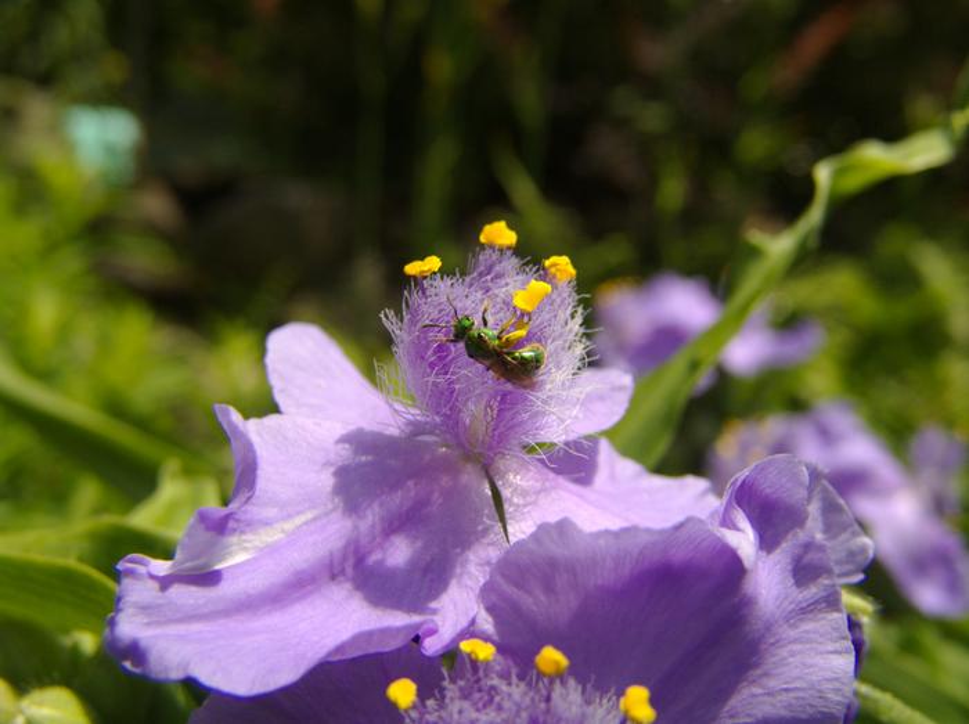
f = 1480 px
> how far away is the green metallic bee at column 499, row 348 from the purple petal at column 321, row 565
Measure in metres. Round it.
Approximately 0.02 metres.
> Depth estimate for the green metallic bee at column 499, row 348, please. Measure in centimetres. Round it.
The depth is 9 centimetres.
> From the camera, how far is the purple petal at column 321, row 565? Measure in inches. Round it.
The depth is 3 inches.
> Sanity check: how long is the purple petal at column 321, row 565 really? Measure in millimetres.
Around 23 millimetres long.
